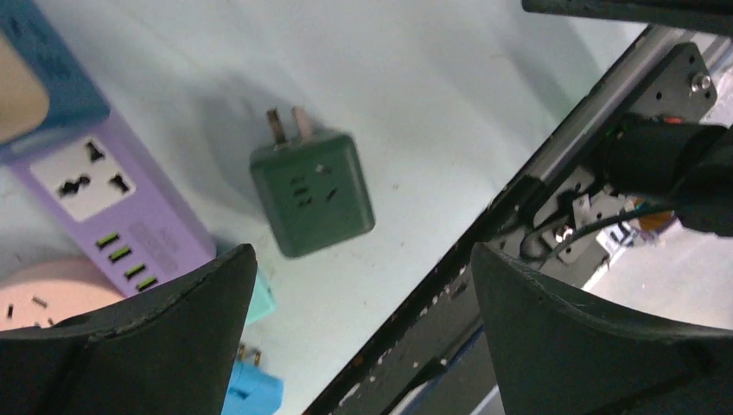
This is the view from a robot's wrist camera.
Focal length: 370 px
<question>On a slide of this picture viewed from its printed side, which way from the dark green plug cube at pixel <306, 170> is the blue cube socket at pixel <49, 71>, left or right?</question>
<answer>left</answer>
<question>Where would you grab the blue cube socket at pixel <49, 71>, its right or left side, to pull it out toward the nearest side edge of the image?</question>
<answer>left</answer>
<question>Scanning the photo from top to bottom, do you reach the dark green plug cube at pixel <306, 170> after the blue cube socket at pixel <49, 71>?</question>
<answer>yes</answer>
